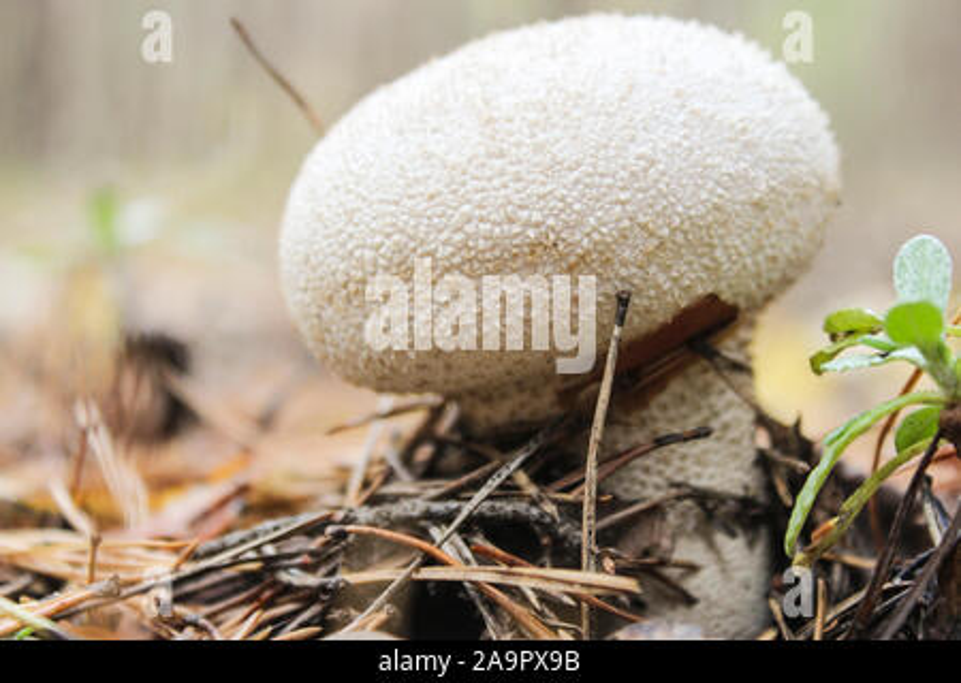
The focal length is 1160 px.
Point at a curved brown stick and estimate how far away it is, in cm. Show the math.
Pixel: (278, 77)
Edges: (231, 18), (323, 133)
Apparent size = sqrt((323 - 231)^2 + (133 - 18)^2) = 147 px
True size ≈ 1.9 cm
Distance from the camera = focal length * true size / apparent size = 1160 * 1.9 / 147 = 15.0 cm
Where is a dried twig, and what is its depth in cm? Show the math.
Pixel: (594, 462)
Edges: (581, 637), (620, 295)
Apparent size = sqrt((620 - 581)^2 + (637 - 295)^2) = 344 px
True size ≈ 3.4 cm
Distance from the camera = focal length * true size / apparent size = 1160 * 3.4 / 344 = 11.5 cm
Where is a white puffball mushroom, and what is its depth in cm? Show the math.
Pixel: (579, 203)
Edges: (361, 101), (746, 344)
Apparent size = sqrt((746 - 361)^2 + (344 - 101)^2) = 455 px
True size ≈ 4.8 cm
Distance from the camera = focal length * true size / apparent size = 1160 * 4.8 / 455 = 12.2 cm
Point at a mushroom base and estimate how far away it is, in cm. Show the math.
Pixel: (688, 466)
Edges: (620, 398), (761, 628)
Apparent size = sqrt((761 - 620)^2 + (628 - 398)^2) = 270 px
True size ≈ 3.1 cm
Distance from the camera = focal length * true size / apparent size = 1160 * 3.1 / 270 = 13.3 cm
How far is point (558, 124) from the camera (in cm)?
11.9
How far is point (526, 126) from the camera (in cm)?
11.9
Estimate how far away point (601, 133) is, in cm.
11.8
